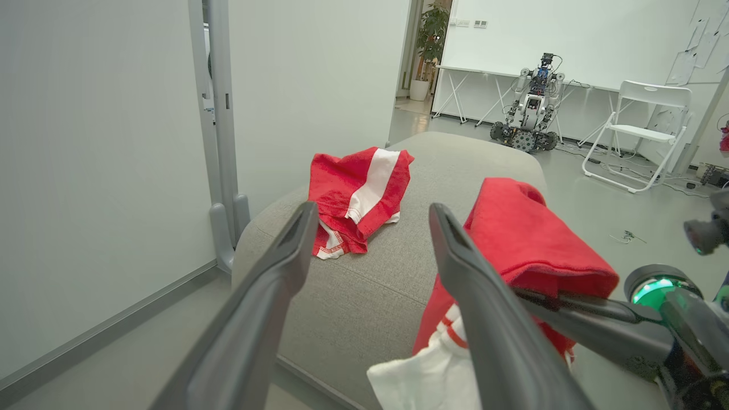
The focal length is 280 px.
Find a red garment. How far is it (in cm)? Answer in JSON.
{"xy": [357, 185], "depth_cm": 44.2}
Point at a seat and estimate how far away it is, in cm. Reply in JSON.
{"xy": [664, 95], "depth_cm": 158.5}
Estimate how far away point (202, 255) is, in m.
0.70
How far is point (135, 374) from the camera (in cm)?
51.4
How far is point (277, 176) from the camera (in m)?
0.86
